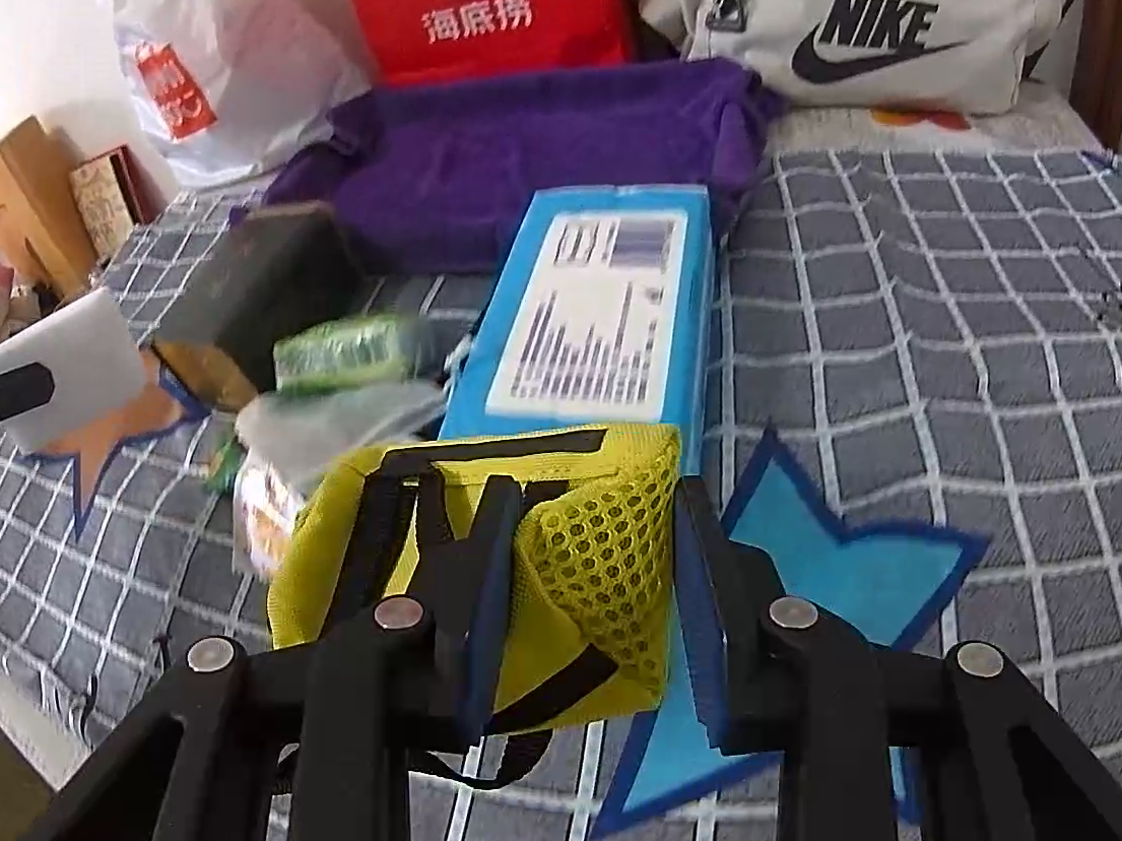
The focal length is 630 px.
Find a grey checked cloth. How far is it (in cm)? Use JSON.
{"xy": [1002, 346], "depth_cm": 25.9}
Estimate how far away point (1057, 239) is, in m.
0.308
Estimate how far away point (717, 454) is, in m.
0.257
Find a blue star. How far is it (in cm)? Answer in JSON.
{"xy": [889, 581], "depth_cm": 19.5}
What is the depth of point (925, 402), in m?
0.241
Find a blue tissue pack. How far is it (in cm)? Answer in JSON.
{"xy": [602, 297], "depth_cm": 25.1}
